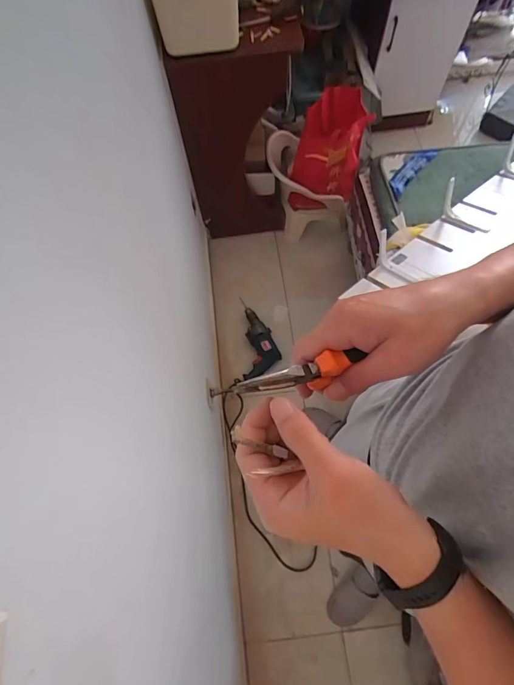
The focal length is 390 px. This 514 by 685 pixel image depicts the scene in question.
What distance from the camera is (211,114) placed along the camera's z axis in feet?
4.816

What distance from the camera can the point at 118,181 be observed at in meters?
1.610

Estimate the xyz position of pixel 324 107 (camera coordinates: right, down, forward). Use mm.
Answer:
(217, -759, 1276)

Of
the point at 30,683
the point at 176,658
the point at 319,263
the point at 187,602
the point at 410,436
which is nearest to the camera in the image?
the point at 410,436

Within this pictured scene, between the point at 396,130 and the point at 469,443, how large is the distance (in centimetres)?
211.1

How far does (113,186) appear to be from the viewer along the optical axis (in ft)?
5.323

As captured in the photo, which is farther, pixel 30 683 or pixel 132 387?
pixel 132 387

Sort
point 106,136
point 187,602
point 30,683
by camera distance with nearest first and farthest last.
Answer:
point 30,683, point 187,602, point 106,136

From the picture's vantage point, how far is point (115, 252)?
5.682 ft

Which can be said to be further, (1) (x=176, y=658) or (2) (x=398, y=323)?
(1) (x=176, y=658)

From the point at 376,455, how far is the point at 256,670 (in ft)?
3.739

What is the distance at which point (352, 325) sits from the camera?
292mm

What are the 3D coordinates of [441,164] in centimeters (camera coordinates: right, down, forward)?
(62.6, -60.6, 134.1)

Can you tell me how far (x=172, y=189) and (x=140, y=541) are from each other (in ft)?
4.469

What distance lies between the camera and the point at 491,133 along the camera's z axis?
2018 mm

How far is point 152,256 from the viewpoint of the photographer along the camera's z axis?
1.732 m

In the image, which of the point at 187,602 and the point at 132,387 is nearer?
the point at 187,602

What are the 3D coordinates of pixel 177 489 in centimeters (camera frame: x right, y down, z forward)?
(-31.8, 58.8, 158.3)

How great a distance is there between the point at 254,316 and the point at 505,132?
1595 millimetres

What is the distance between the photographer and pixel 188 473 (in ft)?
5.513

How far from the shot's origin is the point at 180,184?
1653mm

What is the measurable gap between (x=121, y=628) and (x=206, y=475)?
1.977 feet

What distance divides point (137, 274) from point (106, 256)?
146 mm
